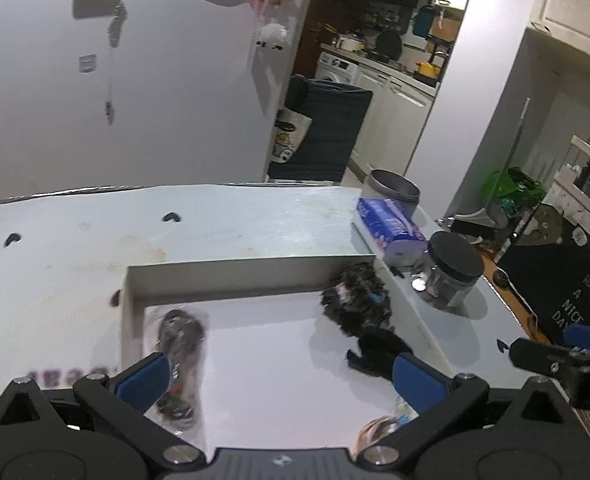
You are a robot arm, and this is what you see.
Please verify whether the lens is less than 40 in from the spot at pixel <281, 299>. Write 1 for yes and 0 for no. 1
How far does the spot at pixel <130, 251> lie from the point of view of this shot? Approx. 41.8 cm
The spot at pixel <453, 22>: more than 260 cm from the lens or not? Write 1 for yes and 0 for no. 0
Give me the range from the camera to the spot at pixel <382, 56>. Approx. 247.2 cm
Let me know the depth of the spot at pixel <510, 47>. Approx. 122.8 cm
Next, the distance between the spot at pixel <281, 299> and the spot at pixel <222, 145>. Approx. 91.9 cm
